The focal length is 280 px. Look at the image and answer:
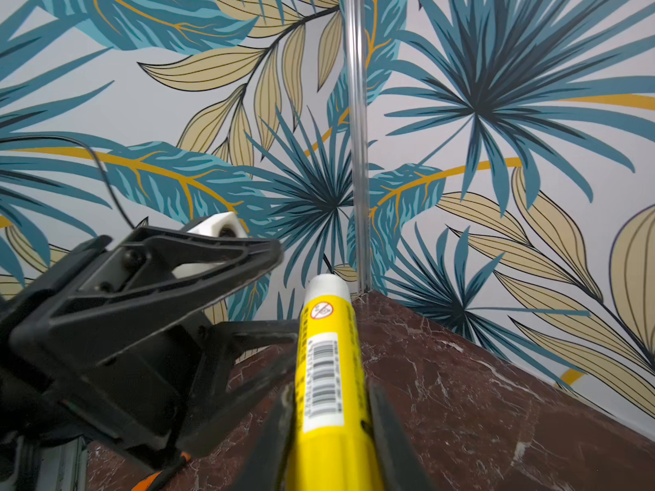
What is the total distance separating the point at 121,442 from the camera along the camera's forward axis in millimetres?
121

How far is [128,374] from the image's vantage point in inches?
4.57

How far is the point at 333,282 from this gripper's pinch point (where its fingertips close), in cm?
4.2

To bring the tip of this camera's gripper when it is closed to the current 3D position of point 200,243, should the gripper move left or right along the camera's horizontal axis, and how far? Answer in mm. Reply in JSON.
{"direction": "left", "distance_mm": 62}

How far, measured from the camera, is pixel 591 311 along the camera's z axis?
1.518 ft

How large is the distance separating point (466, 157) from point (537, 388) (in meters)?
0.430

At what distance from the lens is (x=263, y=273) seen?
0.370 feet

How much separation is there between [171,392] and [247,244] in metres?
0.077

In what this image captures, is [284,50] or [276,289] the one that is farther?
[276,289]

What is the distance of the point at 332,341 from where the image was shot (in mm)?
98

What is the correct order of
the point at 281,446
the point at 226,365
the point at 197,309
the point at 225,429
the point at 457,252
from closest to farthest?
the point at 281,446
the point at 197,309
the point at 225,429
the point at 226,365
the point at 457,252

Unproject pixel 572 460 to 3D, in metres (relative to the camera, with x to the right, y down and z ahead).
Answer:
(0.357, 0.292, 0.404)

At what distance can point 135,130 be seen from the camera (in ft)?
1.535

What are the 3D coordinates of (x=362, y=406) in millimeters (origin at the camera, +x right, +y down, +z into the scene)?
(10, 44, 82)

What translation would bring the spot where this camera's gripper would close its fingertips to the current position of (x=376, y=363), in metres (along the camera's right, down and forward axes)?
(0.104, 0.187, 0.499)

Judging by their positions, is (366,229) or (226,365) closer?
(226,365)

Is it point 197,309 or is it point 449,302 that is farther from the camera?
point 449,302

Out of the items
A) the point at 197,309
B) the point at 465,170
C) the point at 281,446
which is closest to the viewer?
the point at 281,446

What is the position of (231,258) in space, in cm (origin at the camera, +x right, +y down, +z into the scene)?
(-4.4, 0.5, 12.6)

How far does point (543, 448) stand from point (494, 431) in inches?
2.53

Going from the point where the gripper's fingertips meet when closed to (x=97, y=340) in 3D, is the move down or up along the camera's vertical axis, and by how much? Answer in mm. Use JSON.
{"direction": "up", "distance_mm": 19}

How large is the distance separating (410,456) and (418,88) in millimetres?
671

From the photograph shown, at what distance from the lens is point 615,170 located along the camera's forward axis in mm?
399

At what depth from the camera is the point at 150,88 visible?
465 millimetres

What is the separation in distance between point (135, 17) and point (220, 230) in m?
0.454

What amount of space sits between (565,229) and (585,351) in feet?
0.677

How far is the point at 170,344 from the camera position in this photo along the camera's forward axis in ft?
0.493
